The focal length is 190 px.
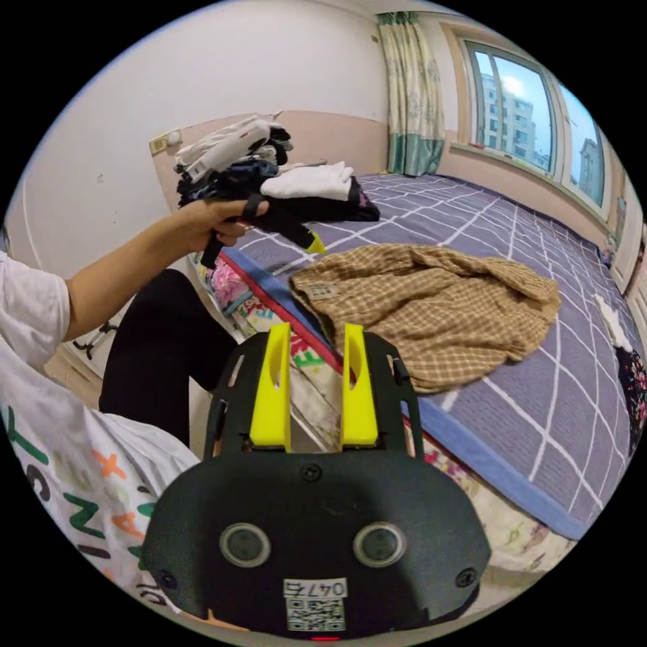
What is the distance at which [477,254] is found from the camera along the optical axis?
1.401ft

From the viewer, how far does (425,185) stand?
3.635 feet

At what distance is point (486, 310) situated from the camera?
0.257m

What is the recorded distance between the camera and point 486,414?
18.5 centimetres

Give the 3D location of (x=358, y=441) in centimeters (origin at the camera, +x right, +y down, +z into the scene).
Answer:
(1.2, 4.1, 6.0)

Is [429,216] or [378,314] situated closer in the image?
[378,314]

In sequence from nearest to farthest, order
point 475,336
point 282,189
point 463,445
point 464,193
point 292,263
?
point 463,445 → point 475,336 → point 292,263 → point 282,189 → point 464,193

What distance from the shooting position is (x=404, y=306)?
284mm

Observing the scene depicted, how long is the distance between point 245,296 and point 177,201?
1.018 metres

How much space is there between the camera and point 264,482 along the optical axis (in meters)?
0.041

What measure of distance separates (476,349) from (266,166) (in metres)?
0.764

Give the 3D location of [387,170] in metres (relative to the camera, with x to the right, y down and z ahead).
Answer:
(0.659, -1.677, 1.552)

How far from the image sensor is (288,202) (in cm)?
54.5

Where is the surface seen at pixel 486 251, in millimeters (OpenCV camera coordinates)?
(514, -242, 443)

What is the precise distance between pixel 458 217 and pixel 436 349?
2.498 feet

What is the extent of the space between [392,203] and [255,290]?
0.734 metres

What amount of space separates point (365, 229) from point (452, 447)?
0.564m

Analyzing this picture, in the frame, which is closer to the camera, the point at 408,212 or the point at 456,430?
the point at 456,430

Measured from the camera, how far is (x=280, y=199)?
1.748 ft

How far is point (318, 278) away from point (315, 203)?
376mm

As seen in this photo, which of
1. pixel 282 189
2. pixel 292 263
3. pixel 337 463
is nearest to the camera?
pixel 337 463

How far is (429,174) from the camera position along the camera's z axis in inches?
55.56

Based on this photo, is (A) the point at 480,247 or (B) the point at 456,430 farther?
(A) the point at 480,247
